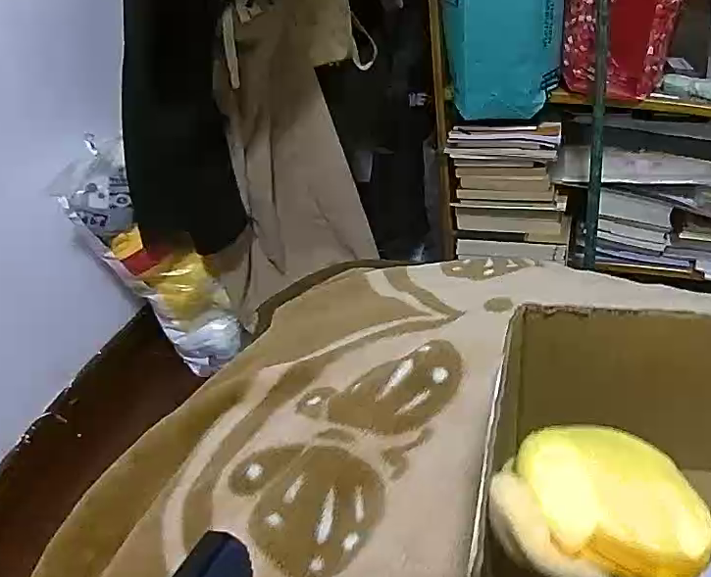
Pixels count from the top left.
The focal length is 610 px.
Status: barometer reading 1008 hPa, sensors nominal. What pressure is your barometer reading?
My barometer is reading 1008 hPa.
Who is nearer to the camera, the wooden shelf at (639, 101) or the yellow plush at (610, 503)?
the yellow plush
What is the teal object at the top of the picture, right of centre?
A teal bag
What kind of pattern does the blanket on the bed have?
Brown butterfly-like shapes with white spots
What distance is the point at (84, 280) from the camera at? (in inches)
43.3 inches
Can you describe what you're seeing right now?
I see a tan and brown patterned blanket with an open cardboard box holding a soft yellow object, and behind it hanging clothes, filled plastic bags and shelves stacked with books and papers.
